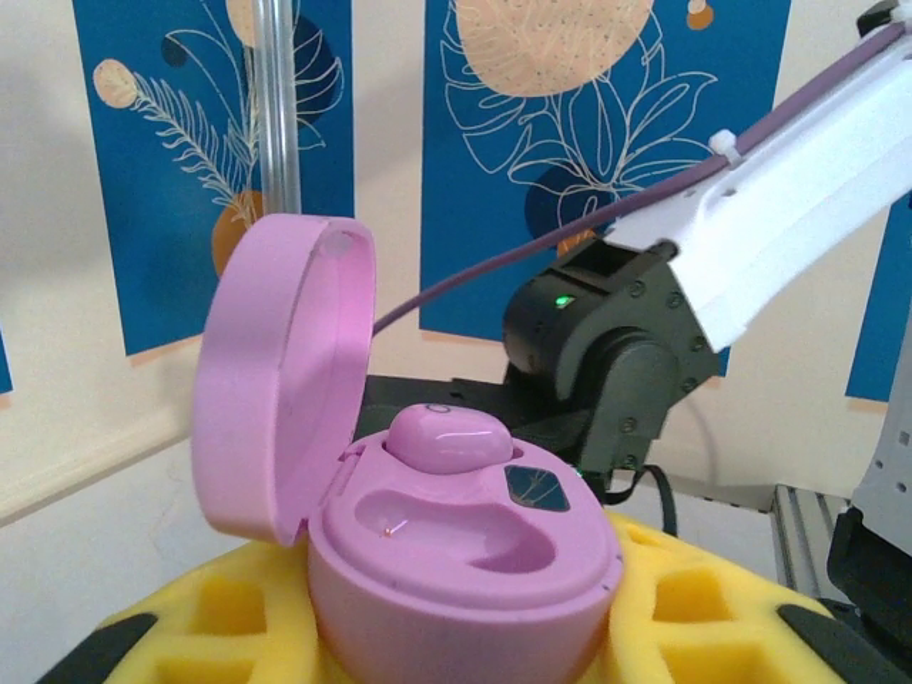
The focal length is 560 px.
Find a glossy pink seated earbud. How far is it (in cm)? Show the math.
Location: (445, 436)
Opposite edges: (385, 439), (512, 439)
Apparent size = 512 - 385 = 127 px
Physical size ≈ 2.0 cm
Distance = focal length · physical size / apparent size = 560 · 2.0 / 127 = 8.8 cm
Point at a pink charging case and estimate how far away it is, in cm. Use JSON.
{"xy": [456, 570], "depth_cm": 5.8}
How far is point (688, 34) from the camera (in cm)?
60.8
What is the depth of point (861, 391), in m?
0.62
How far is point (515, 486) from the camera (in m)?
0.08
